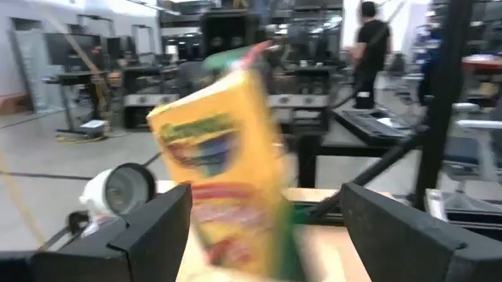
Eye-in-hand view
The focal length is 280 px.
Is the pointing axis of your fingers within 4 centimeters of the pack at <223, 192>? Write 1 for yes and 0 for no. 1
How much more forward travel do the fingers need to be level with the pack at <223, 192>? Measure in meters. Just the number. 0.024
